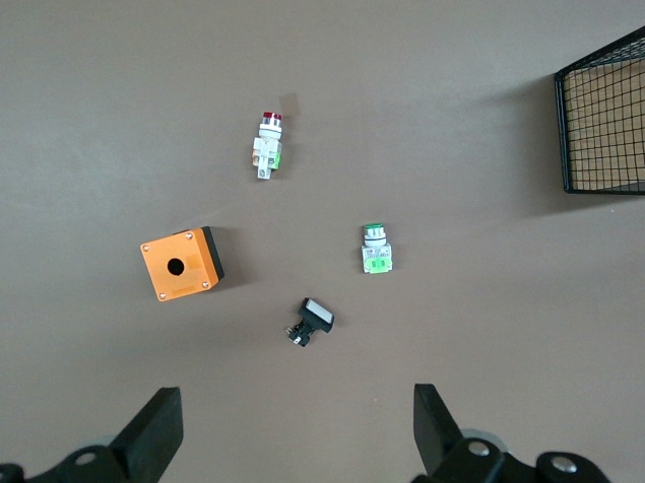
How far is the red button at <267, 145> to point <242, 285>? (Unit: inches) Reply in plain English.
About 7.8 inches, straight-line.
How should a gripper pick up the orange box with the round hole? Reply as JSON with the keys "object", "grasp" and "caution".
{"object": "orange box with a round hole", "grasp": "close the fingers on two opposite sides of the box", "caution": "line the fingers up with its tilted sides so that it doesn't twist or slip"}
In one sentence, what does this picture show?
A robot's gripper is held over a plain grey-beige surface with an orange box, a few small electrical-looking parts and part of a black wire basket on it.
Depth estimate for point <602, 87>, please. (Unit: inches) Reply in plain English.
Roughly 19.4 inches from the viewpoint.
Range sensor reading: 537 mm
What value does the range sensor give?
537 mm
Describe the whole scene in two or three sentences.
Several small objects lie spread out on a smooth grey-beige surface, seen from above. They include an orange box with a dark round hole, two white parts with coloured tops, and a small black part with a pale label. A black wire basket is partly visible at the right, and dark gripper fingers reach in from the bottom.
How far away from the viewer does the red button at <267, 145> sit? (Unit: inches) Reply in plain English.
Around 19.5 inches.
Find the depth of point <260, 220>. (Unit: inches) Reply in plain English.
That's 21.4 inches.
